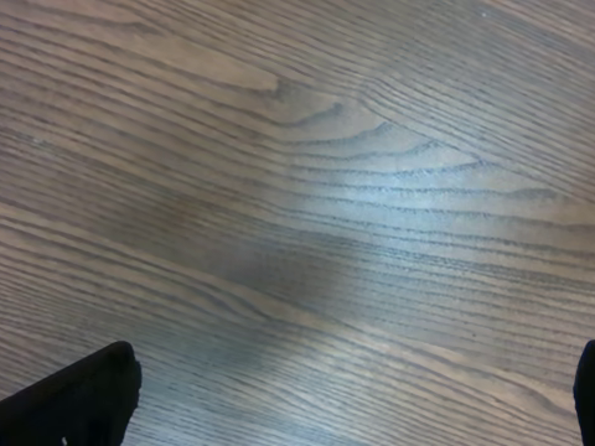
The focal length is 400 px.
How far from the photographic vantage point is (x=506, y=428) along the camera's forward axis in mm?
249

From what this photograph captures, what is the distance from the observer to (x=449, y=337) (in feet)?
0.81

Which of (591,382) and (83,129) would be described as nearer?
(591,382)

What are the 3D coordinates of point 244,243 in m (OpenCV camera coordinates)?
(-0.031, 0.012, 0.243)

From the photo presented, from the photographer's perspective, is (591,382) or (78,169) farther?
(78,169)

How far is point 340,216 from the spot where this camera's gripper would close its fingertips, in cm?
15.2

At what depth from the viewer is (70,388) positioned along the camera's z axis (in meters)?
0.08

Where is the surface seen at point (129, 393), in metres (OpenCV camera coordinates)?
(-0.040, 0.041, 0.101)

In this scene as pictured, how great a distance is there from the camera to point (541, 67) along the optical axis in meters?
0.24

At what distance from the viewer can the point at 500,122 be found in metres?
0.24

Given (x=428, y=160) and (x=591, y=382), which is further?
(x=428, y=160)

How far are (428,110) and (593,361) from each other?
0.19 m

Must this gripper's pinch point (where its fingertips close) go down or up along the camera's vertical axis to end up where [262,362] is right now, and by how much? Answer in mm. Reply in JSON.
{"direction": "down", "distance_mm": 51}

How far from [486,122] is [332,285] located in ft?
0.45

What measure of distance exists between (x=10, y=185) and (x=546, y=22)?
1.087ft

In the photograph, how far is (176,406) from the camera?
0.815 ft

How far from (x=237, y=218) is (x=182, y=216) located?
0.03m

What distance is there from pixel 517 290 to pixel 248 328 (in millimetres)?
170

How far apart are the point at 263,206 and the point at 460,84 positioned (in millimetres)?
140

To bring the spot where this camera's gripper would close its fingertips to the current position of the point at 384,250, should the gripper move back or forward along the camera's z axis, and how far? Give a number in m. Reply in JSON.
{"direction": "forward", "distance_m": 0.148}

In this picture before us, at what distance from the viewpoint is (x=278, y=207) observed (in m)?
0.24

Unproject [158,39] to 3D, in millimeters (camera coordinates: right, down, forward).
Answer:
(-79, -105, 236)

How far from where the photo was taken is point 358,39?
9.27 inches

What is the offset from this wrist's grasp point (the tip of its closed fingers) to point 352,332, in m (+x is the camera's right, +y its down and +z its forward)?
(0.026, 0.034, 0.151)

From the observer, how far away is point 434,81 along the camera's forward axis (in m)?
0.24
